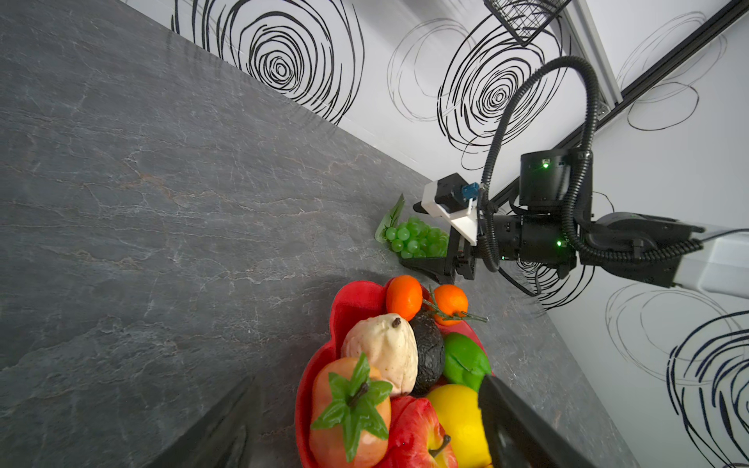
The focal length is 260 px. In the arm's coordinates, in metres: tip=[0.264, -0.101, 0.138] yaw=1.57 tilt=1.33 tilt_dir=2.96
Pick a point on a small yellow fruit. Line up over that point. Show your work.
Small yellow fruit: pixel (453, 398)
Where the gripper would land: (245, 453)
Error right in the image ≈ 0.151 m
Error up in the image ≈ 0.041 m
Image right, in the arm's axes = (cos(yaw), sin(yaw)) = (cos(1.57), sin(1.57)) = (0.001, 1.000)
Image up, in the arm's axes = (-sin(yaw), cos(yaw)) = (-1.000, 0.001)
Move = error right * image right + error up * image up = 0.151 * (0.001, 1.000) + 0.041 * (-1.000, 0.001) = (-0.041, 0.151) m
Target = tip + move = (0.264, -0.101) + (-0.041, 0.151) = (0.223, 0.050) m
Distance to move = sqrt((-0.041)^2 + 0.151^2) = 0.156 m
Already lined up (within 0.02 m)? 0.156 >= 0.02, so no
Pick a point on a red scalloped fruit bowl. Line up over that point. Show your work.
Red scalloped fruit bowl: pixel (360, 298)
Where the gripper would land: (245, 453)
Error right in the image ≈ 0.058 m
Error up in the image ≈ 0.111 m
Image right, in the arm's axes = (cos(yaw), sin(yaw)) = (cos(1.57), sin(1.57)) = (0.001, 1.000)
Image up, in the arm's axes = (-sin(yaw), cos(yaw)) = (-1.000, 0.001)
Move = error right * image right + error up * image up = 0.058 * (0.001, 1.000) + 0.111 * (-1.000, 0.001) = (-0.111, 0.058) m
Target = tip + move = (0.264, -0.101) + (-0.111, 0.058) = (0.153, -0.043) m
Distance to move = sqrt((-0.111)^2 + 0.058^2) = 0.125 m
Already lined up (within 0.02 m)? 0.125 >= 0.02, so no
